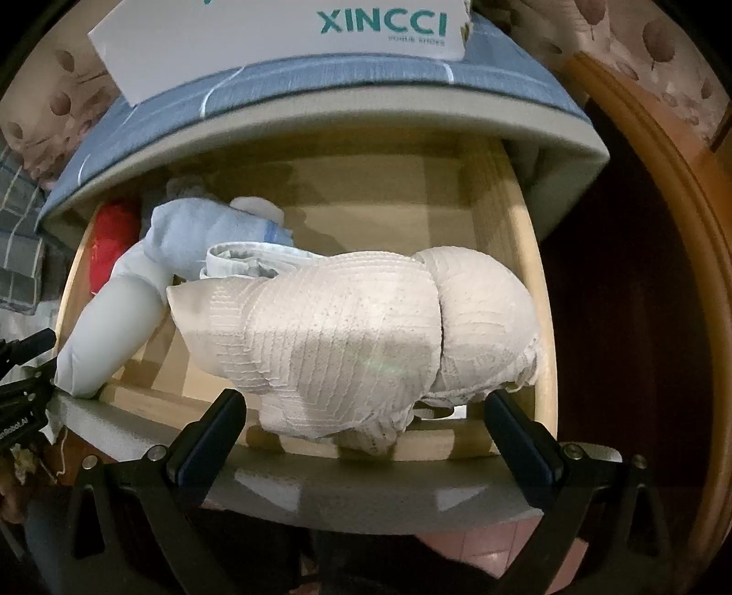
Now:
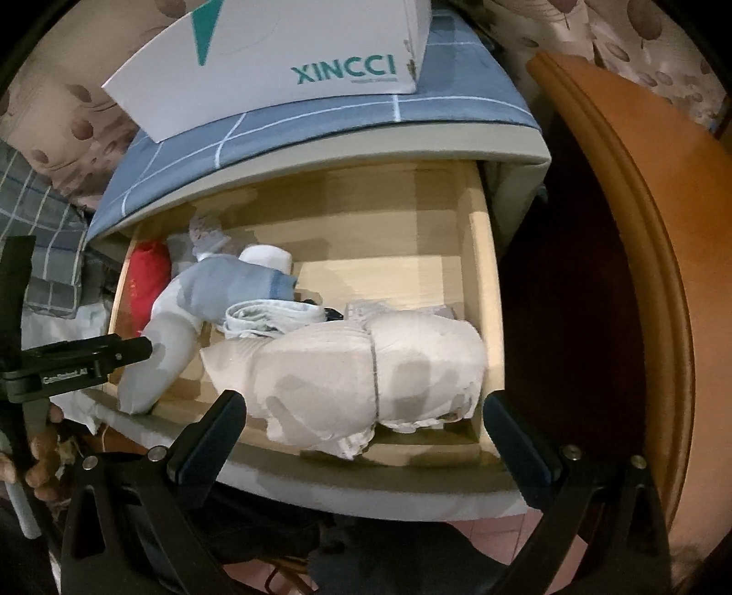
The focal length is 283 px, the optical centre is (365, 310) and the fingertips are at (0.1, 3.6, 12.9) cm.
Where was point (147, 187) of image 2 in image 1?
[115, 141]
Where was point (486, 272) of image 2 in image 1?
[527, 252]
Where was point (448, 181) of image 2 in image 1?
[461, 182]
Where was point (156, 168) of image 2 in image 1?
[128, 126]
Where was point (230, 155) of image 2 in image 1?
[221, 102]
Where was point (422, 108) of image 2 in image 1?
[476, 76]
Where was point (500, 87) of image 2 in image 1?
[549, 78]
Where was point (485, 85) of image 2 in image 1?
[534, 72]
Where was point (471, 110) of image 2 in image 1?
[530, 89]
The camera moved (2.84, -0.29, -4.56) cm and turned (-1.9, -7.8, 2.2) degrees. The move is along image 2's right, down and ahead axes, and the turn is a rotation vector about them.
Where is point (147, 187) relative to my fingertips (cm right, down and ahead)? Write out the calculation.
Same point in image 1: (115, 141)
Lens distortion: too large to triangulate
Depth: about 16.7 cm
Right of the camera: about -18.2 cm
Down from the camera: about -10.3 cm
Offset = (right, down, depth) - fingertips = (-18.2, -10.3, 16.7) - (0.1, 3.6, 12.9) = (-18.3, -13.9, 3.8) cm
Between the fingers? no
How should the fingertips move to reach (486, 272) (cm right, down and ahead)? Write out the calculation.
Same point in image 1: (527, 252)
Lens distortion: too large to triangulate
Depth: about 16.5 cm
Right of the camera: about 7.6 cm
Down from the camera: about -2.4 cm
Offset = (right, down, depth) - fingertips = (7.6, -2.4, 16.5) - (0.1, 3.6, 12.9) = (7.5, -6.0, 3.6) cm
Between the fingers? no
